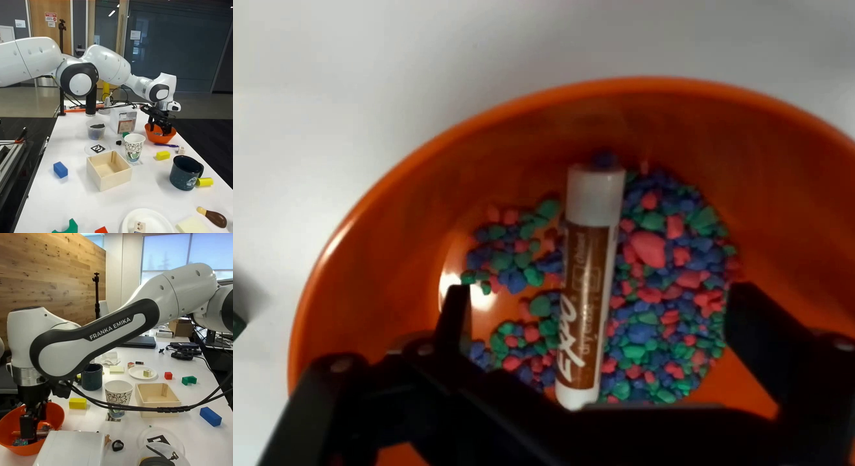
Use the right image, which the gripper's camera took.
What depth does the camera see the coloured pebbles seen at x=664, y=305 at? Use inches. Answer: 7.4 in
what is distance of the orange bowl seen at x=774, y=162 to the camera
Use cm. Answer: 12.1 cm
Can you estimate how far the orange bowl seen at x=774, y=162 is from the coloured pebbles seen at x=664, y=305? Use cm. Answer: 8.1 cm
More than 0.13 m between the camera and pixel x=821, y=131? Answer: no
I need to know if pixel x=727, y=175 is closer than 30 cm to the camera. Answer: yes
